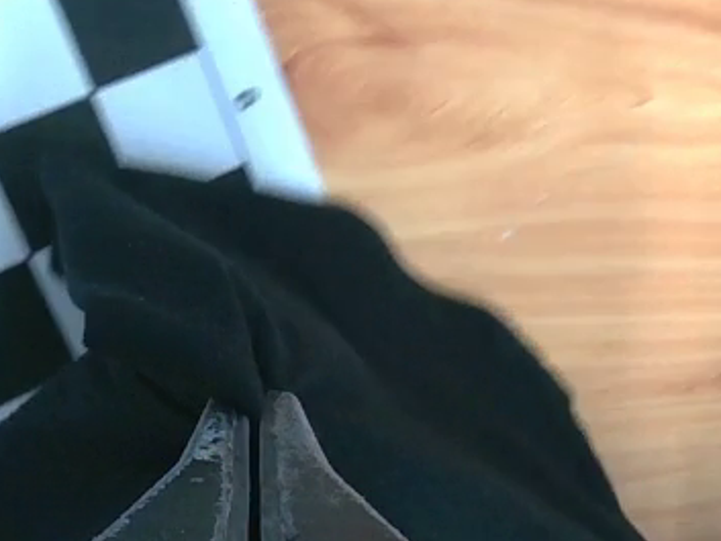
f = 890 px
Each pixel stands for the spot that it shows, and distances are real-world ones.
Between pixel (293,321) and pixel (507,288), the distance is 0.102 metres.
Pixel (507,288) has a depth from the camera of 0.331 metres.
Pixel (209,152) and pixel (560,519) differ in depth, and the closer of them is pixel (209,152).
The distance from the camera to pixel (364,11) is 0.296 metres.
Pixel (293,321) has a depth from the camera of 0.261 metres.
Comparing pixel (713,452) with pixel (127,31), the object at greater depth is pixel (713,452).
